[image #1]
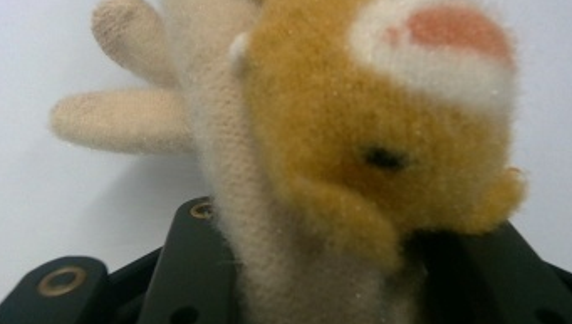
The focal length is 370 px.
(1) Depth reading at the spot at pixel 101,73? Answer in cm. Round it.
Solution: 16 centimetres
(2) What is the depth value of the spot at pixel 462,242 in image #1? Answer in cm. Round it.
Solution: 7 centimetres
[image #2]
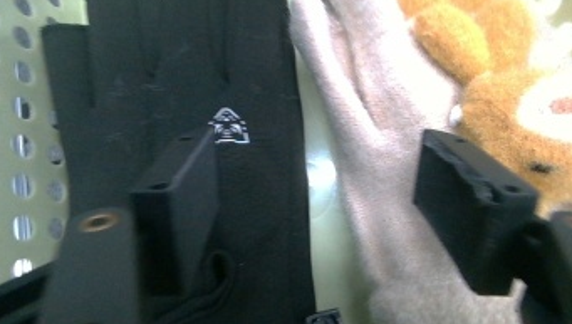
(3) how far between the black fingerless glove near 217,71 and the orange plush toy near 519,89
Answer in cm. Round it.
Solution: 10 centimetres
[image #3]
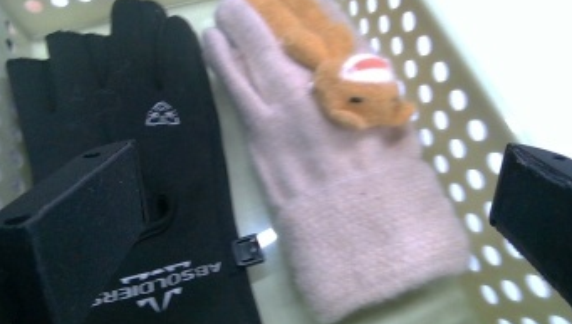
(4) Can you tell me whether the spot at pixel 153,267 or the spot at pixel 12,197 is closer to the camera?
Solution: the spot at pixel 153,267
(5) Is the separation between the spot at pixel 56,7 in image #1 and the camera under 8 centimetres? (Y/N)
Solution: N
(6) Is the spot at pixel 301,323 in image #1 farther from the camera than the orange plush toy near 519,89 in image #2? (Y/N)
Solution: N
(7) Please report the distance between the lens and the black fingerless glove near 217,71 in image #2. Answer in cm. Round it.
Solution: 13 centimetres
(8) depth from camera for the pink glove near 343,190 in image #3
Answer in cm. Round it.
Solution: 16 centimetres
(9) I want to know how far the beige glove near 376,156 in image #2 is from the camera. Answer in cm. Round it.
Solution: 12 centimetres
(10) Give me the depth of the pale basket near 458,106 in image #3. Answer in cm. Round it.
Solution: 15 centimetres
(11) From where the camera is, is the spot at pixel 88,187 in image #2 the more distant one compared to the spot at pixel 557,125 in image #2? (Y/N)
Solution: Y
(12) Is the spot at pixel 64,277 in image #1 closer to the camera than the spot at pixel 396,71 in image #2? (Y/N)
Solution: Y
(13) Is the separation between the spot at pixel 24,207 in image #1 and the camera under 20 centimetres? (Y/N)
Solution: Y
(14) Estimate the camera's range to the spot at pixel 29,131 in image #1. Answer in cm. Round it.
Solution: 15 centimetres
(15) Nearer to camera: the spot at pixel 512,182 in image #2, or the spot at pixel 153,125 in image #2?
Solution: the spot at pixel 512,182 in image #2
